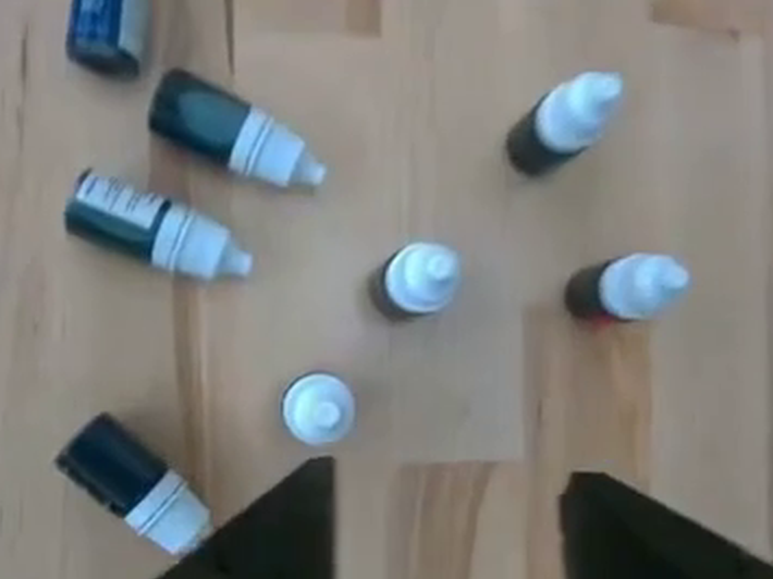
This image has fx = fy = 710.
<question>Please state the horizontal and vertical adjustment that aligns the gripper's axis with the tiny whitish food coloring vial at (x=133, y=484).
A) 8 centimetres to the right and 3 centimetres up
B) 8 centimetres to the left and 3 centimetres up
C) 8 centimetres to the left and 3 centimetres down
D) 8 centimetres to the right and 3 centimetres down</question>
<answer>C)</answer>
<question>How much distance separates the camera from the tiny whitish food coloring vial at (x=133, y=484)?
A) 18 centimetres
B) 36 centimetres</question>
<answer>A)</answer>
